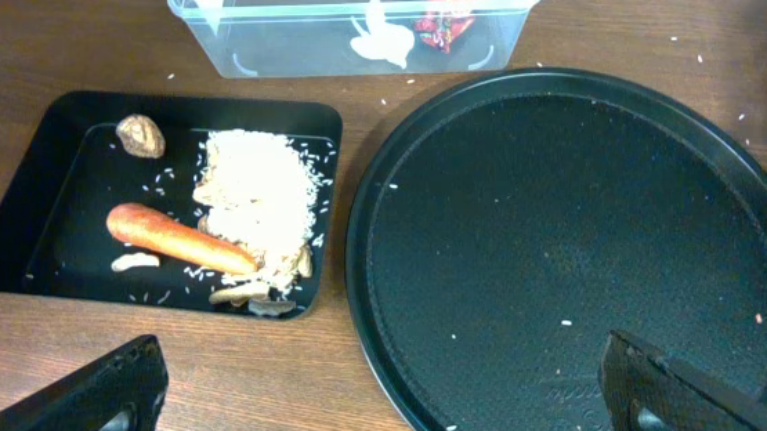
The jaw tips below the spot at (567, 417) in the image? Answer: no
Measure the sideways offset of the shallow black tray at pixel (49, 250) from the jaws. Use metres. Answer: 0.290 metres left
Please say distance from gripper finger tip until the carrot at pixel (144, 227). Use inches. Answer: 12.6 inches
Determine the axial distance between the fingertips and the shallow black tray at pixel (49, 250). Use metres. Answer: 0.251 metres
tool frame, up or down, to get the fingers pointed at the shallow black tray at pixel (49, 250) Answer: down
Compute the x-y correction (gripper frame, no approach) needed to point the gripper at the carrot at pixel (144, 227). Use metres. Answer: 0.191 metres left and 0.103 metres down
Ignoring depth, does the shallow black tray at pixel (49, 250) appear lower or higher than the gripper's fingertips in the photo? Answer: higher
